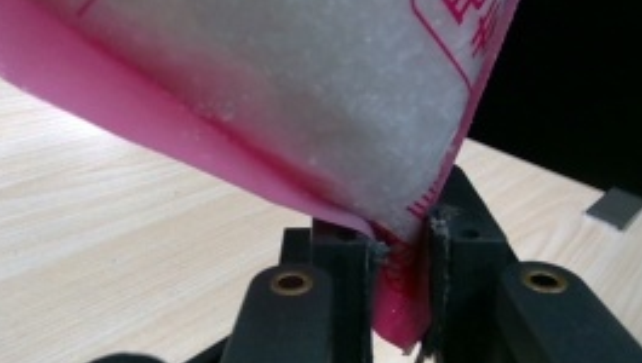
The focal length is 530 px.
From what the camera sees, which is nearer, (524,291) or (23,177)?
(524,291)

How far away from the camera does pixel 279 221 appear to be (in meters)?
0.257

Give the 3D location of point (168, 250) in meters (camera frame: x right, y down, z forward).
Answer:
(-0.065, 0.029, 0.229)

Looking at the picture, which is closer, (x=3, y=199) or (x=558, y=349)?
(x=558, y=349)

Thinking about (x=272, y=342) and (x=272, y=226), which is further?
(x=272, y=226)

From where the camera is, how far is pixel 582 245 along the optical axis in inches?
10.20

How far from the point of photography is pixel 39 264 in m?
0.213

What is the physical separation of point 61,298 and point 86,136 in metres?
0.142

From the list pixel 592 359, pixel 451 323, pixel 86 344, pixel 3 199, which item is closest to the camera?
pixel 592 359

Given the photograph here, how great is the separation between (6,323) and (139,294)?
4.4cm

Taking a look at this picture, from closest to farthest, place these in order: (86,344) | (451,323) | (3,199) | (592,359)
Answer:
(592,359) → (451,323) → (86,344) → (3,199)

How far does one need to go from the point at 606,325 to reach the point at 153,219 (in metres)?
0.217

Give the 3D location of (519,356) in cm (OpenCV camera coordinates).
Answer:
(2.5, 2.2, 6.5)

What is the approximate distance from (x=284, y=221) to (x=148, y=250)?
6.4cm

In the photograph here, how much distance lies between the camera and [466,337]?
8.0cm

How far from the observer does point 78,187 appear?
264 millimetres

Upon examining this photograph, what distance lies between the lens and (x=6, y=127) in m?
0.313

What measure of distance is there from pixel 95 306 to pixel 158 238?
4.5cm

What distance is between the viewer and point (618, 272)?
244 mm

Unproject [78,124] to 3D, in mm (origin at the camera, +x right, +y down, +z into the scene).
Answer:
(-148, -35, 325)

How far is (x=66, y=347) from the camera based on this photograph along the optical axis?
0.587 ft

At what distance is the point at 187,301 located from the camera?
203 mm

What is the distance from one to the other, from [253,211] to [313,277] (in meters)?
0.192
